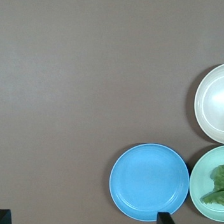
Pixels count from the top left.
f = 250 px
Query: How far from the camera would you say the empty blue plate near (x=149, y=181) is? Roughly is fine. Use a full sentence.
Result: The empty blue plate near (x=149, y=181) appears at a camera distance of 62 centimetres.
Query: For this image, determine the depth of the spot at pixel (x=162, y=44). Roughly is fine. Use a full sentence.
Result: The z-distance from the camera to the spot at pixel (x=162, y=44) is 62 centimetres.
Query: The spot at pixel (x=1, y=19) is how far from the camera? Roughly is fine. Use a full sentence.
Result: The camera sees the spot at pixel (x=1, y=19) at a depth of 59 centimetres.
Query: How far does the spot at pixel (x=7, y=88) sit from the empty blue plate near (x=149, y=181)? Roughly is fine. Use a full sentence.
Result: Measured point to point, the empty blue plate near (x=149, y=181) and the spot at pixel (x=7, y=88) are 42 centimetres apart.
Query: So how far away from us is the spot at pixel (x=95, y=153) in this picture? Roughly is fine. Use a full sentence.
Result: The range from the camera to the spot at pixel (x=95, y=153) is 62 centimetres.
Query: Estimate how far from the lens the spot at pixel (x=7, y=88) is. Roughly is fine. Use a full sentence.
Result: The camera sees the spot at pixel (x=7, y=88) at a depth of 60 centimetres.
Query: how far away is the spot at pixel (x=128, y=159) from the camera in this shot
Roughly is fine. Use a full sentence.
Result: Measured from the camera, the spot at pixel (x=128, y=159) is 61 centimetres away.
Query: Tell me how far into the scene the spot at pixel (x=85, y=10) sits, measured from the camera. Roughly is fine. Use a full sentence.
Result: The estimated depth of the spot at pixel (x=85, y=10) from the camera is 60 centimetres.
